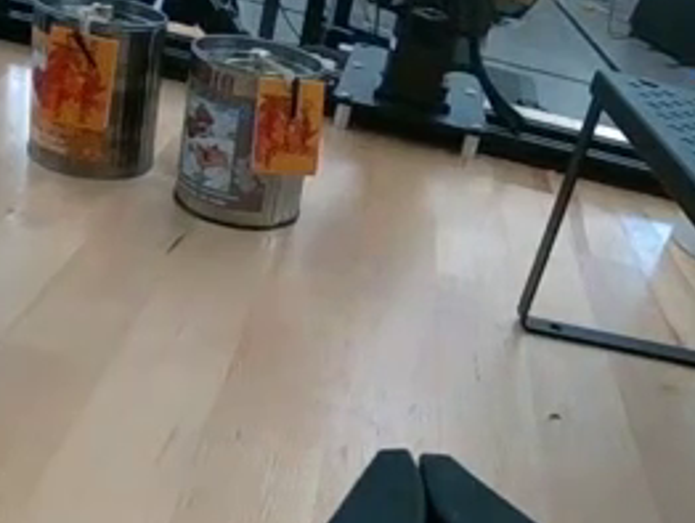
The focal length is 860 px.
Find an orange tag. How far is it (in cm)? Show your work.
Location: (287, 99)
Edge pixels: (285, 172), (291, 79)
Size in the image = √((291 − 285)² + (172 − 79)²) = 93 px
Physical size ≈ 4.9 cm
Distance = focal length × physical size ÷ size in the image = 860 × 4.9 ÷ 93 = 45.3 cm
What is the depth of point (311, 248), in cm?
48.6
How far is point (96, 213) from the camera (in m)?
0.462
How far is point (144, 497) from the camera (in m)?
0.297
